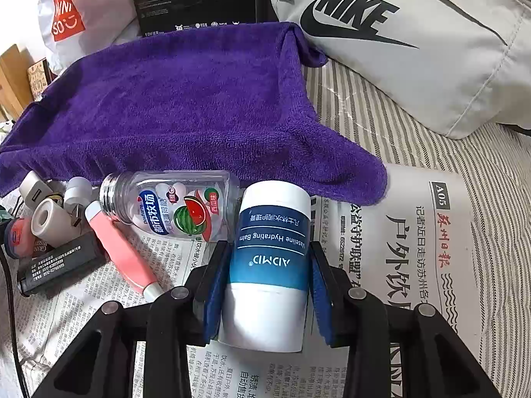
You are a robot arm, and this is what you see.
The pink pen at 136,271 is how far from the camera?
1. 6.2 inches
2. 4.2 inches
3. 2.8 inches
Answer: 2
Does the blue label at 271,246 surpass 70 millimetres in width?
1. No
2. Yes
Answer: 1
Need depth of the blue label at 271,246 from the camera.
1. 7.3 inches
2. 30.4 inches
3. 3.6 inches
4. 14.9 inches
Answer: 3
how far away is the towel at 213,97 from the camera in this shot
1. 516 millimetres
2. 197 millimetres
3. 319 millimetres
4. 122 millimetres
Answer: 2
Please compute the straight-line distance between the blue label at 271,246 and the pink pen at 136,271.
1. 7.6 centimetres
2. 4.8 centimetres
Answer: 1
